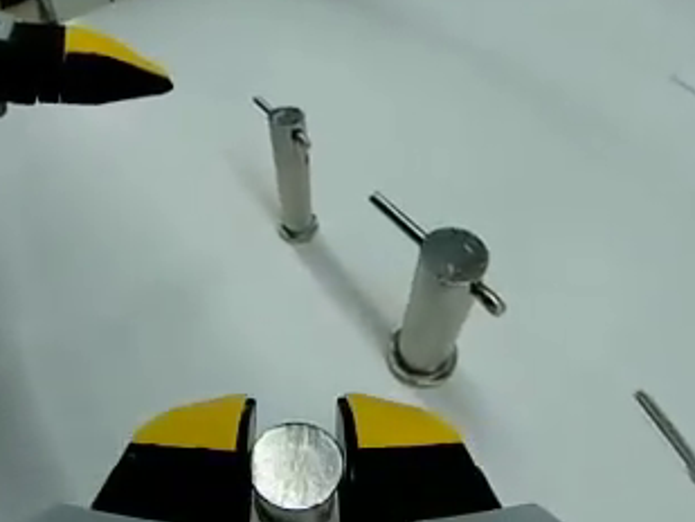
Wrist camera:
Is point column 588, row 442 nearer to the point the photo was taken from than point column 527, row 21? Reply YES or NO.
YES

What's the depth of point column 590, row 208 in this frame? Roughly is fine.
approx. 227 millimetres

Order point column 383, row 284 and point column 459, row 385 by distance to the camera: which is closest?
point column 459, row 385

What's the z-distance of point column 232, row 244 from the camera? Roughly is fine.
approx. 211 millimetres

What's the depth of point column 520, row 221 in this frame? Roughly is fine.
approx. 222 millimetres

